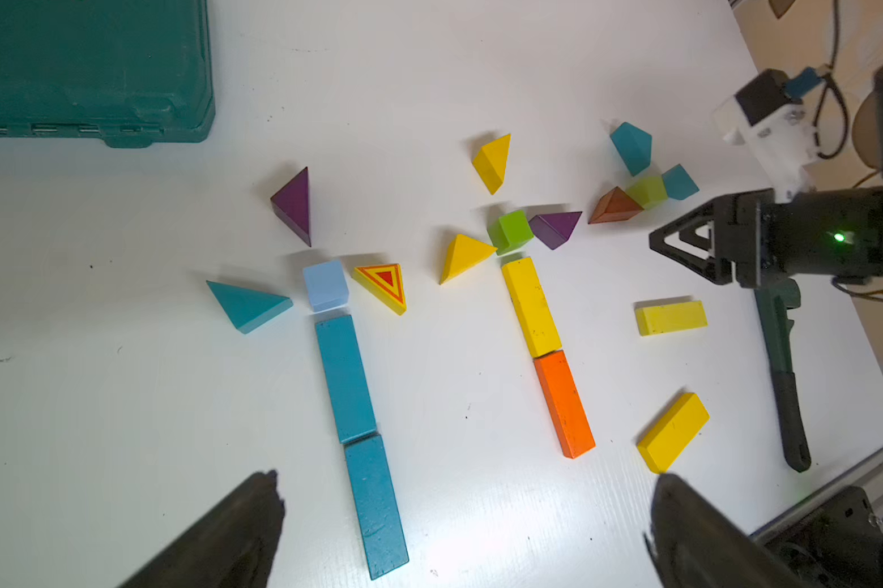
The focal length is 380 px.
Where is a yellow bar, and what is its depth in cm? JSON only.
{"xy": [521, 278], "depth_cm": 37.5}
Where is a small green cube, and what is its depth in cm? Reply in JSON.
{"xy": [510, 233], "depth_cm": 36.5}
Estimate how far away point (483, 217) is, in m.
0.392
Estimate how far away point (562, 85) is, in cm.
47.7
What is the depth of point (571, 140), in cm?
45.8
